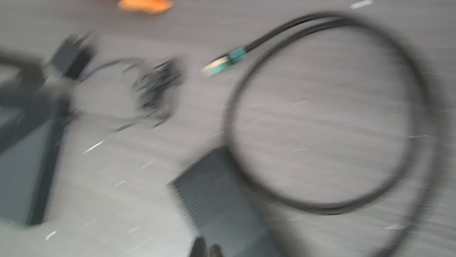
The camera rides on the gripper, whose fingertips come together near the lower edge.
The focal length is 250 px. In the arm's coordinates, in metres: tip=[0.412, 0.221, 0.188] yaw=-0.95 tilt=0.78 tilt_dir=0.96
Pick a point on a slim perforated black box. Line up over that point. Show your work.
Slim perforated black box: at (229, 220)
Going straight down, the gripper lands at: (257, 213)
Offset right in the image ≈ -0.027 m
Offset up in the image ≈ -0.007 m
Image right, in the arm's axes = (cos(yaw), sin(yaw)) = (cos(-0.95), sin(-0.95)) = (0.582, -0.813)
Image up, in the arm's axes = (-sin(yaw), cos(yaw)) = (0.813, 0.582)
Move = offset right · image right + offset up · image up = -0.027 · (0.582, -0.813) + (-0.007) · (0.813, 0.582) = (-0.021, 0.018) m
Goal = tip + move = (0.412, 0.221) + (-0.021, 0.018) = (0.391, 0.239) m
Distance to move = √((-0.021)² + 0.018²) = 0.028 m
Lined up to begin with (within 0.02 m)? 0.028 ≥ 0.02, so no
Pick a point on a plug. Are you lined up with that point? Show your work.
Plug: at (74, 54)
Going straight down, the gripper lands at: (257, 213)
Offset right in the image ≈ -0.232 m
Offset up in the image ≈ 0.182 m
Image right, in the arm's axes = (cos(yaw), sin(yaw)) = (cos(-0.95), sin(-0.95)) = (0.582, -0.813)
Image up, in the arm's axes = (-sin(yaw), cos(yaw)) = (0.813, 0.582)
Move = offset right · image right + offset up · image up = -0.232 · (0.582, -0.813) + 0.182 · (0.813, 0.582) = (0.013, 0.295) m
Goal = tip + move = (0.412, 0.221) + (0.013, 0.295) = (0.425, 0.516) m
Distance to move = √(0.013² + 0.295²) = 0.295 m
Lined up (within 0.02 m)? 0.295 ≥ 0.02, so no
